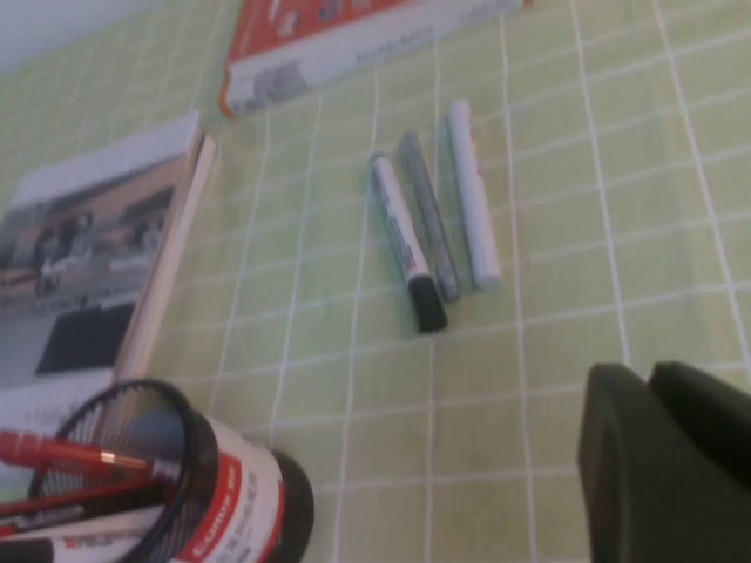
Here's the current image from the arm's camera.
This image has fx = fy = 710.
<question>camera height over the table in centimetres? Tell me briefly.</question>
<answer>The camera is at 30.1 cm.</answer>
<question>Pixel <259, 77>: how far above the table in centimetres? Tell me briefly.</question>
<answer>Its height is 1.7 cm.</answer>
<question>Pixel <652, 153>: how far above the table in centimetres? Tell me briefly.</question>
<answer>Its height is 0.0 cm.</answer>
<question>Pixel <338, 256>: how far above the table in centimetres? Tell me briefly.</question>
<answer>Its height is 0.0 cm.</answer>
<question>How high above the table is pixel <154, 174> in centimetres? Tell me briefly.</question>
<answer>It's 2.9 cm up.</answer>
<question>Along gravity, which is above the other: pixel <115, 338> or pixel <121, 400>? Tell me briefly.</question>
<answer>Pixel <121, 400> is higher.</answer>
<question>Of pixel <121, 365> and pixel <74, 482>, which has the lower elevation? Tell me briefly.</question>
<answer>Pixel <121, 365> is lower.</answer>
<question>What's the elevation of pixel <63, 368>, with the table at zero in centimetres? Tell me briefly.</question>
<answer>It's 2.9 cm up.</answer>
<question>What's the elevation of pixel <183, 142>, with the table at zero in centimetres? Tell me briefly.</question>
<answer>Its height is 2.9 cm.</answer>
